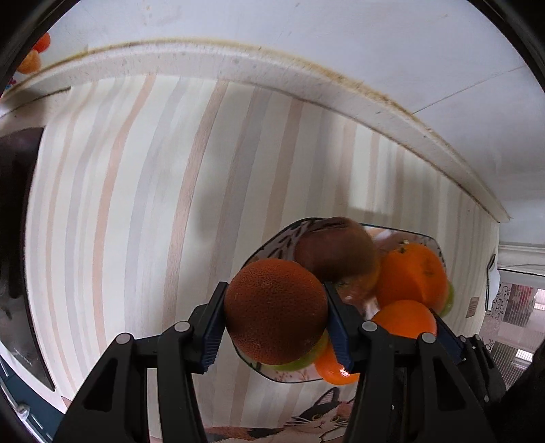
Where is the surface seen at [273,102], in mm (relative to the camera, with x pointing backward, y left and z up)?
(-179, 0, 128)

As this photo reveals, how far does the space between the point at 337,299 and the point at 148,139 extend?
0.197 m

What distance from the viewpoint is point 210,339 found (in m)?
0.074

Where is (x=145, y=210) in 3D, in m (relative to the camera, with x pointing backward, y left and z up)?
(-0.157, 0.111, 0.018)

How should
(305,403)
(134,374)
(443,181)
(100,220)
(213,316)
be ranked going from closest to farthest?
1. (134,374)
2. (213,316)
3. (100,220)
4. (305,403)
5. (443,181)

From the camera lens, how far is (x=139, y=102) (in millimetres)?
147

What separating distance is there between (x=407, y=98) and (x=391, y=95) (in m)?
0.018

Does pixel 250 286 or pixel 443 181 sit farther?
pixel 443 181

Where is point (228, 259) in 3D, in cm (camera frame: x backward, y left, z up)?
(-17.5, 3.9, -2.5)

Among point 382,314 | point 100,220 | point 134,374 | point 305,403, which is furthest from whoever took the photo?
point 305,403

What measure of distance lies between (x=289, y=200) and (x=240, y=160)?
5.6 cm

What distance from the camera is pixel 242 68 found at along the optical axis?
0.148 m

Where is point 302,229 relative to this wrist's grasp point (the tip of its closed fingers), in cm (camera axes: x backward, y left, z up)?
(-2.2, -2.2, 3.6)

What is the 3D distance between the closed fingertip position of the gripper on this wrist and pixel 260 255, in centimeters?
2.9

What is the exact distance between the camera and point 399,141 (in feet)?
0.699

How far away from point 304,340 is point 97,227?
0.196 metres

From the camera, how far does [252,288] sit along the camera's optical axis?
0.304 feet

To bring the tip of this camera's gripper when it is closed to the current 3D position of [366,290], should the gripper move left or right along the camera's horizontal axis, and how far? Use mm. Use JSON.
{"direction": "right", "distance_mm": 64}

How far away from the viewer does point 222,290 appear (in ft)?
0.341

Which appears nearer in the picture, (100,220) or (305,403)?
(100,220)

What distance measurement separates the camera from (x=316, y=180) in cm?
19.1

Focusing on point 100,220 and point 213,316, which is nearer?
point 213,316

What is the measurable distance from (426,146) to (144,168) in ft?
1.048

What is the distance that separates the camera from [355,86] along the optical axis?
0.505 feet

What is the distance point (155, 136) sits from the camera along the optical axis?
0.155m

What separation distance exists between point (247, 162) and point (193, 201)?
5.7cm

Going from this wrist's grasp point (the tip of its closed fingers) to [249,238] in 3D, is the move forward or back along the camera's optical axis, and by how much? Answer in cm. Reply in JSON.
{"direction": "forward", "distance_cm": 4.8}
